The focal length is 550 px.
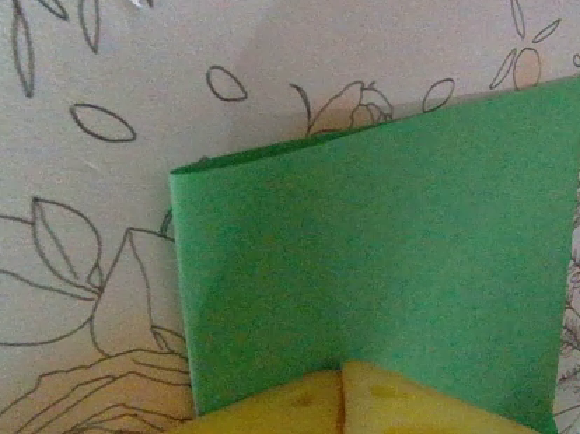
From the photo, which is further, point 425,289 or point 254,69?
point 425,289

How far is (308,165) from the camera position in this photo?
0.255 ft

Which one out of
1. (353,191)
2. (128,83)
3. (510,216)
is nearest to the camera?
(128,83)

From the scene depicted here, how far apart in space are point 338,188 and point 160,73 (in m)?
0.031

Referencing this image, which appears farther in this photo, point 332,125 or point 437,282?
point 437,282

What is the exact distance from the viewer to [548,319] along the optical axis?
0.128 metres

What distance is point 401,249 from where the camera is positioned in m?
0.092

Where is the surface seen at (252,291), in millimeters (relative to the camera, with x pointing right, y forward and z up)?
(-5, 78, -10)

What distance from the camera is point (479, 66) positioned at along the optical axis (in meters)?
0.094

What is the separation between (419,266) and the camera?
96mm

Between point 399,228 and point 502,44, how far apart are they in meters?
0.040

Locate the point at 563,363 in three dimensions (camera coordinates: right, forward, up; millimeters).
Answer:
(74, 144, -40)

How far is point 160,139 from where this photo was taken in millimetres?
66

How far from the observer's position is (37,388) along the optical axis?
2.60 inches

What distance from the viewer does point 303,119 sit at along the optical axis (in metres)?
0.076

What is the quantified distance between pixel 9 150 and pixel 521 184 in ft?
0.299

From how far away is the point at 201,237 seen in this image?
0.072 meters

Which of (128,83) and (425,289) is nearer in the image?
(128,83)

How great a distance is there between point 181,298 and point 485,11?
7.0 centimetres

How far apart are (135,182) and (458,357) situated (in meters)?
0.077

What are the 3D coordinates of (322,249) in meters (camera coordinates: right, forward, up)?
(0.005, 0.083, -0.005)

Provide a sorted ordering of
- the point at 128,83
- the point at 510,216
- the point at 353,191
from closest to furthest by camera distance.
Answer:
the point at 128,83 < the point at 353,191 < the point at 510,216

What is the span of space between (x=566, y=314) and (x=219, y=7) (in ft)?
0.392
